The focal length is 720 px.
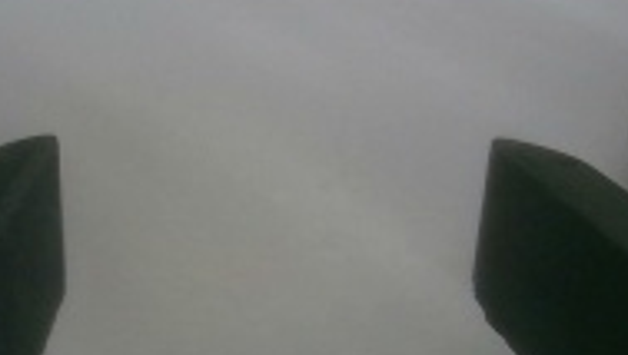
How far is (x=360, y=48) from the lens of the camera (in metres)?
0.31

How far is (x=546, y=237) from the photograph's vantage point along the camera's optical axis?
0.10 metres

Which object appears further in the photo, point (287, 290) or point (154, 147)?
point (154, 147)

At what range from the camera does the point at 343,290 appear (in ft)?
0.73

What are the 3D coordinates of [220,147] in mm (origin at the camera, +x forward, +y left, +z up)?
(264, 35, 11)

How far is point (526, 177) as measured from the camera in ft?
0.33

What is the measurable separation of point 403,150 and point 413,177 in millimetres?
13

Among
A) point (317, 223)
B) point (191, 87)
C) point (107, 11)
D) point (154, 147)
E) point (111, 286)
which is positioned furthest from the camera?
point (107, 11)

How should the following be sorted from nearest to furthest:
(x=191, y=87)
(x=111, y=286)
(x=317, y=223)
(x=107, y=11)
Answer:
1. (x=111, y=286)
2. (x=317, y=223)
3. (x=191, y=87)
4. (x=107, y=11)

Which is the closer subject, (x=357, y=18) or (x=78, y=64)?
(x=78, y=64)

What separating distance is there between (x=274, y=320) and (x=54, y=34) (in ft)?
0.57

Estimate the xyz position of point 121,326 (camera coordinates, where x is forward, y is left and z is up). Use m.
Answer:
(0.209, 0.057, -0.044)

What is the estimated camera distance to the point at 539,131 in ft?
0.91

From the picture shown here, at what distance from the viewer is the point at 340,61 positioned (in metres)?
0.30

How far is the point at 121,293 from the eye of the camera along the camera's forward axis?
21.7 cm

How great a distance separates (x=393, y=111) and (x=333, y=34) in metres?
0.05

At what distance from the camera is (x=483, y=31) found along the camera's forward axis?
32.1 centimetres

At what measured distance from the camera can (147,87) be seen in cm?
28.4

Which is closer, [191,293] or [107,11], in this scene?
[191,293]

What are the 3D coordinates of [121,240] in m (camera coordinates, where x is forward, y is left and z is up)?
(0.231, 0.063, -0.021)

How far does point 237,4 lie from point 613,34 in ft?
0.53

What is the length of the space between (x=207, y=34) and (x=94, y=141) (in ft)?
0.26
